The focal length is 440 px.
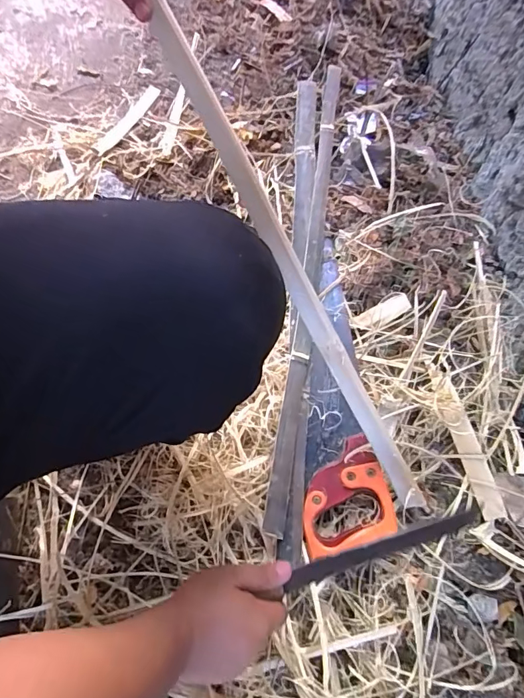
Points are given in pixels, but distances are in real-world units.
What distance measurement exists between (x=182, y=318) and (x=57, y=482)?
1.479 feet

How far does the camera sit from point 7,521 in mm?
537

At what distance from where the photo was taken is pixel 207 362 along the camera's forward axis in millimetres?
317

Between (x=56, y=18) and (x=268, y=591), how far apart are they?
1206 mm

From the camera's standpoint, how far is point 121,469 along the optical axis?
0.622 m

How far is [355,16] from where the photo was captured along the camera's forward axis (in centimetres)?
100.4

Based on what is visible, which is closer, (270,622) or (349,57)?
(270,622)

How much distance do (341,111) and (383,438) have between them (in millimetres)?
689

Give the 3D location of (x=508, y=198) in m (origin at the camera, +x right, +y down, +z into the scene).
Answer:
(0.371, -0.227, 0.679)

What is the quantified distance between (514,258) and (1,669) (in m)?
0.739

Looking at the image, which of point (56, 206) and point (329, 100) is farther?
point (329, 100)

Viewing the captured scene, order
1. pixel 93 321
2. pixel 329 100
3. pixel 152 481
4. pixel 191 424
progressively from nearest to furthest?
1. pixel 93 321
2. pixel 191 424
3. pixel 152 481
4. pixel 329 100

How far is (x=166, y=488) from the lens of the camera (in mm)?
588

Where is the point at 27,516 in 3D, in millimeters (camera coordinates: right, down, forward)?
(-326, 233, 599)

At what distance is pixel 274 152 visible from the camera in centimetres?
84.8

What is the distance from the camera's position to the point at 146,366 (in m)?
0.308

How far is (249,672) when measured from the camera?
50.2cm

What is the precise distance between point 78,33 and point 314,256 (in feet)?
2.543

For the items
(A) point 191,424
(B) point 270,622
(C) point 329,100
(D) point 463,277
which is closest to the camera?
(A) point 191,424

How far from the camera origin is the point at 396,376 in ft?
2.039

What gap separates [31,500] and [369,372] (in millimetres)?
507

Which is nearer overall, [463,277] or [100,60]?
[463,277]

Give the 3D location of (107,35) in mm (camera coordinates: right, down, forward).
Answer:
(-345, -696, 975)
